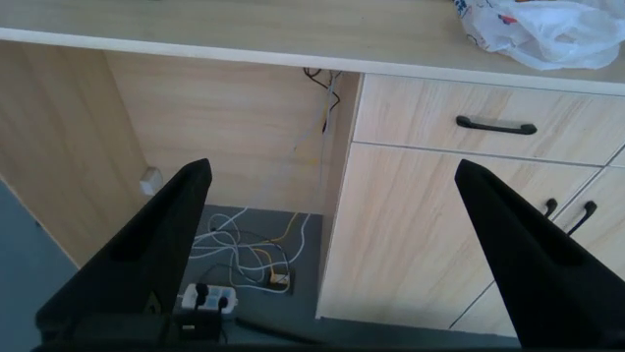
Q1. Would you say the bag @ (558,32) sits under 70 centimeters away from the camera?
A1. Yes

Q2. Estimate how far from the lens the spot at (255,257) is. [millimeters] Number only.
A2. 1278

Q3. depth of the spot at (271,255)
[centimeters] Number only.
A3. 128.3

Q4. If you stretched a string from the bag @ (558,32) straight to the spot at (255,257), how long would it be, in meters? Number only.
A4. 1.128

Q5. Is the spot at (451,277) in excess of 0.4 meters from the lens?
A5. Yes

